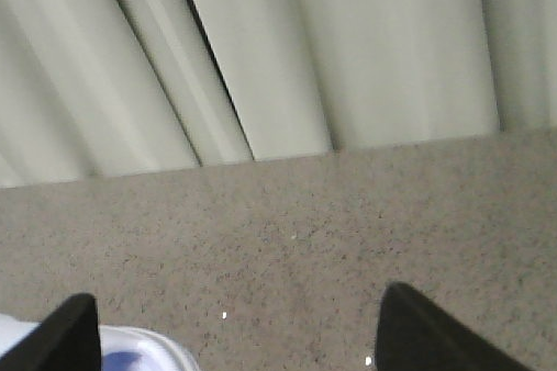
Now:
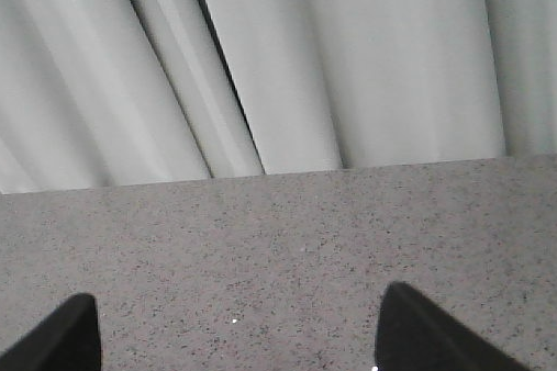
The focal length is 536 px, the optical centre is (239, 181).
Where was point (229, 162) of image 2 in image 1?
[217, 149]
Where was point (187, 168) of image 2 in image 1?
[175, 156]
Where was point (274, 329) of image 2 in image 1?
[265, 322]
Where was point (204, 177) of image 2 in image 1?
[193, 165]
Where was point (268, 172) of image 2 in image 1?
[257, 158]
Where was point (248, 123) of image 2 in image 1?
[236, 109]
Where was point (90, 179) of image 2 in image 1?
[76, 171]
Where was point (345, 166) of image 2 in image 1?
[335, 148]
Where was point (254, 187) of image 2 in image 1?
[243, 174]
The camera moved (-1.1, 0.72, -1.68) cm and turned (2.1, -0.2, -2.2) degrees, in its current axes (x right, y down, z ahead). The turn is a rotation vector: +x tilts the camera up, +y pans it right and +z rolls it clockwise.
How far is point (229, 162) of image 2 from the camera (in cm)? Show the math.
Match in image 1: (217, 149)
Lens distortion: small
With the camera's turn undone = (217, 149) rotated by (-2.1, 0.2, 2.2) degrees = (220, 168)
Shift in x = 220 - 229 = -9 px, too small to triangulate
Depth: about 68.1 cm
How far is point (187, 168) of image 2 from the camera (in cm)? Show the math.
Match in image 1: (175, 156)
Lens distortion: small
With the camera's turn undone = (175, 156) rotated by (-2.1, 0.2, 2.2) degrees = (178, 173)
Shift in x = 178 - 187 = -9 px, too small to triangulate
Depth: about 70.3 cm
